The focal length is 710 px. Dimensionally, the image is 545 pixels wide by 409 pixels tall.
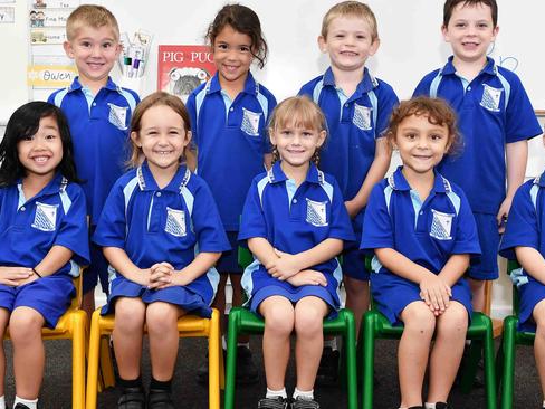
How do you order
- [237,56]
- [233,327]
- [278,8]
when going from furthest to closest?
[278,8] > [237,56] > [233,327]

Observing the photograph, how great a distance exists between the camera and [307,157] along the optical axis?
7.10 ft

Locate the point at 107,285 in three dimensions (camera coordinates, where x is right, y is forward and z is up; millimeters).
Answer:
(-549, 2413, -270)

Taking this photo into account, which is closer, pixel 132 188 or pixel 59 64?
pixel 132 188

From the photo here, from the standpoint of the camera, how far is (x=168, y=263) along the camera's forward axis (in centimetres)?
209

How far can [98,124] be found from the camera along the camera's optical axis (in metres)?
2.34

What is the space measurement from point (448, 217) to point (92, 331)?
1.05 meters

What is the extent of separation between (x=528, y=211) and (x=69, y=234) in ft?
4.41

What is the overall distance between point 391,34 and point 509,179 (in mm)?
1007

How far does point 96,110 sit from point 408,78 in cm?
140

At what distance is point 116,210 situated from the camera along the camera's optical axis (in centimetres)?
213

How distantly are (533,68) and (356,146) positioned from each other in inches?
46.3

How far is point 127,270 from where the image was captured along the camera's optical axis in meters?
2.05

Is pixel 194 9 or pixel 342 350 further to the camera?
pixel 194 9

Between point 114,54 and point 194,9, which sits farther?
point 194,9

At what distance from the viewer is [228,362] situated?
1.98 m

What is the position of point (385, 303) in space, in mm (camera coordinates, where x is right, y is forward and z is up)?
(318, 1990, -277)

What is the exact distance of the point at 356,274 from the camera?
241cm

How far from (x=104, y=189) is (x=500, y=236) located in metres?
1.32

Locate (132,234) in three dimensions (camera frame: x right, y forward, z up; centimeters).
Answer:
(-41, 212, -9)

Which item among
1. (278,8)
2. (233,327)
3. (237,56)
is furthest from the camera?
(278,8)

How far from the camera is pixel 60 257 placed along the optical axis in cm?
210

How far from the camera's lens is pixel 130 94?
245 cm
